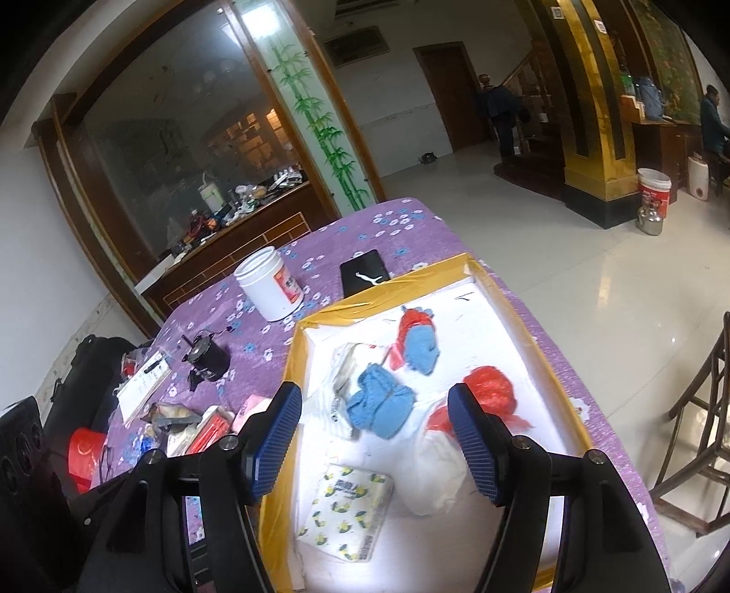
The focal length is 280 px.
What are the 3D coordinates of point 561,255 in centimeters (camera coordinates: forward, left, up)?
(138.6, -113.6, 35.1)

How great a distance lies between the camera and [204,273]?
1.27m

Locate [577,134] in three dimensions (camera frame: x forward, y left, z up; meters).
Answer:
(1.194, -1.368, 1.196)

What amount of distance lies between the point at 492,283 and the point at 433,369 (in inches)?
3.97

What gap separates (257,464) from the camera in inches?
2.69

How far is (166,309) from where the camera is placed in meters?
1.37

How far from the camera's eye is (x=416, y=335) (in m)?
0.26

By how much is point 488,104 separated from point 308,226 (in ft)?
7.89

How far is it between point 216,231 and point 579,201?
235.3 centimetres

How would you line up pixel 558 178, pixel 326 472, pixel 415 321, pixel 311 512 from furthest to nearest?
1. pixel 558 178
2. pixel 415 321
3. pixel 326 472
4. pixel 311 512

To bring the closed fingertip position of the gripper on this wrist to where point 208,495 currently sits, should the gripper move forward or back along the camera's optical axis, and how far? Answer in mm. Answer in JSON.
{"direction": "back", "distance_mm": 79}

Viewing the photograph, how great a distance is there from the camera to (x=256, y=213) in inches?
45.58

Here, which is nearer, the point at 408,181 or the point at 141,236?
the point at 141,236

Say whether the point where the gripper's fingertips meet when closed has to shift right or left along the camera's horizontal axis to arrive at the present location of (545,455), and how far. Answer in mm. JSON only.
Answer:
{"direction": "right", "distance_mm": 50}

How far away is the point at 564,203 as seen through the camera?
1.77m

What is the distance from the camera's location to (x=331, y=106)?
1072 millimetres

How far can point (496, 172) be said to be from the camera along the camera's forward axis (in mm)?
2709

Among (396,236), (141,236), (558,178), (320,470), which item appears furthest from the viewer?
(558,178)

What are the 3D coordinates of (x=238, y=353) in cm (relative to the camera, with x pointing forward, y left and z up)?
(43.2, 22.5, -6.6)

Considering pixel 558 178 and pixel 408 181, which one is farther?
pixel 408 181

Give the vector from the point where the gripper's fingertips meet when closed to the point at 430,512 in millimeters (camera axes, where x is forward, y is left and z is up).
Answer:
(19, -37, -93)

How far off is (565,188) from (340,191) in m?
1.68

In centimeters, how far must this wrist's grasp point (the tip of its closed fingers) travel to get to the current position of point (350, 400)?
10.5

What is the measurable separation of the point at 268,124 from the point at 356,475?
4.737 feet

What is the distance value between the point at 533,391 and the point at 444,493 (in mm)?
111

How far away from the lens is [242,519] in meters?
0.05

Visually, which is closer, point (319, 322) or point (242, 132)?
point (319, 322)
